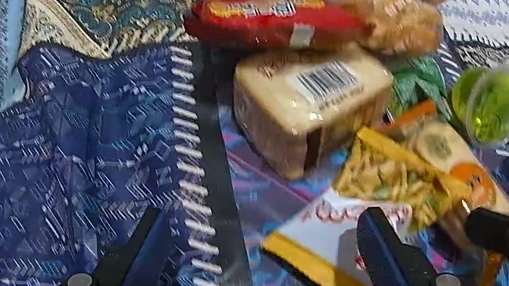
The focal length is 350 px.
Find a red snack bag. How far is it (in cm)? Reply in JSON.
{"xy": [244, 18], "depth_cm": 16.7}
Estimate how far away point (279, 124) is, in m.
0.154
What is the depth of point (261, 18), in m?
0.166
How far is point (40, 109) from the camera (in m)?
0.186
